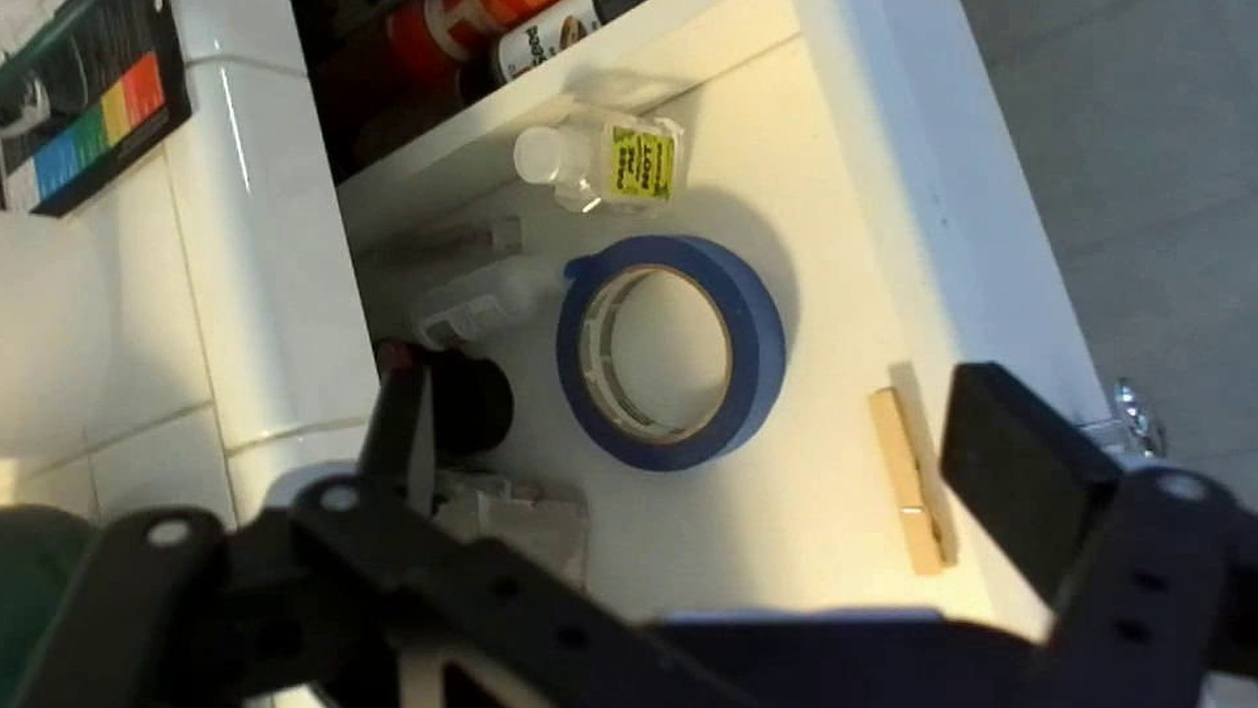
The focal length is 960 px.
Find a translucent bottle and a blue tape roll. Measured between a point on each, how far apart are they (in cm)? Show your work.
Translucent bottle: at (608, 157), depth ~ 39.9 cm
Blue tape roll: at (655, 445), depth ~ 43.0 cm
Difference in the image plane ~ 12.7 cm
Depth difference = 43.0 - 39.9 = 3.1 cm
Distance = sqrt(difference in the image plane**2 + depth difference**2) = sqrt(12.7**2 + 3.1**2) = 13.1 cm
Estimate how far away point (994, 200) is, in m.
0.324
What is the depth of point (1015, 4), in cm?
101.3
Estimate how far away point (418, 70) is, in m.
0.508
